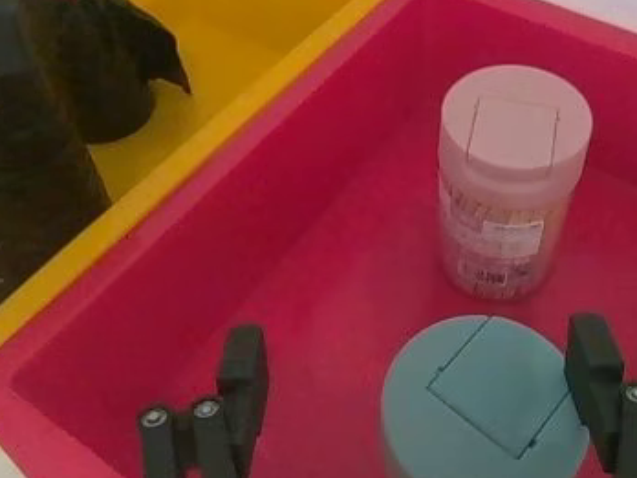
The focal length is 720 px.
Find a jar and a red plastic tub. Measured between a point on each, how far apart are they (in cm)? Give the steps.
Jar: at (517, 125), depth: about 23.4 cm
Red plastic tub: at (301, 235), depth: about 29.9 cm
Difference across the image: about 8.8 cm
Depth difference = 29.9 - 23.4 = 6.5 cm
Distance = sqrt(difference across the image^2 + depth difference^2) = sqrt(8.8^2 + 6.5^2) = 10.9 cm
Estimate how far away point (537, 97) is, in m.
0.24
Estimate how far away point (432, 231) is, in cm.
30.3
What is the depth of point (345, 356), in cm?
26.9
